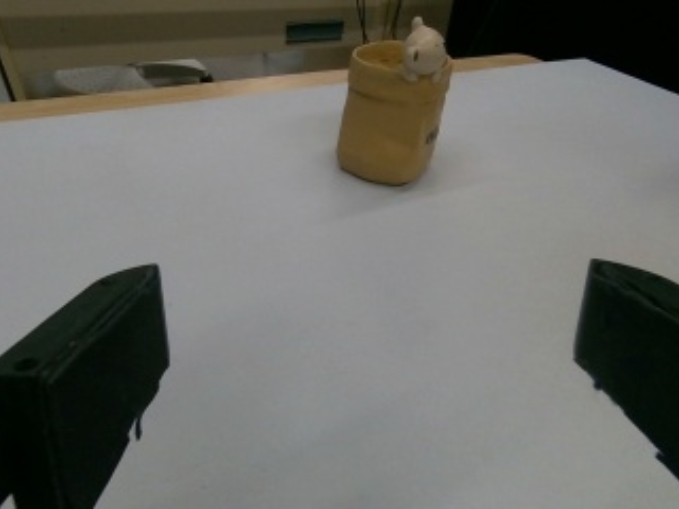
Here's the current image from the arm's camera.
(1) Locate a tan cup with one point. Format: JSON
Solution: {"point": [391, 113]}
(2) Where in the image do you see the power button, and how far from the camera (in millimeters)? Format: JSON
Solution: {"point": null, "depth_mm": null}
